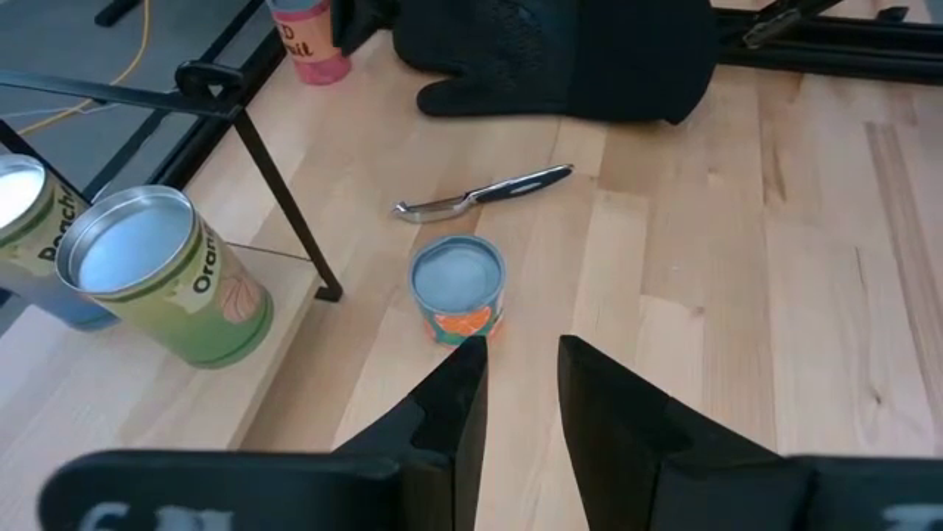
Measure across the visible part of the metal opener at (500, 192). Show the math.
Actual size ≈ 15.4 cm
Opposite edges: (396, 217), (565, 177)
Apparent size = √((565 - 396)² + (217 - 177)²) = 174 px
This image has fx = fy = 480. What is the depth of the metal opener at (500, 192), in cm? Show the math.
Distance = focal length × actual size / apparent size = 480 × 15.4 / 174 = 42.5 cm
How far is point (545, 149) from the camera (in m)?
0.456
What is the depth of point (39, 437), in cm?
28.4
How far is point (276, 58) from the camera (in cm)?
55.3
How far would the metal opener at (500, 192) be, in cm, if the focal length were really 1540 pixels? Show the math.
Distance = focal length × actual size / apparent size = 1540 × 15.4 / 174 = 136.3 cm
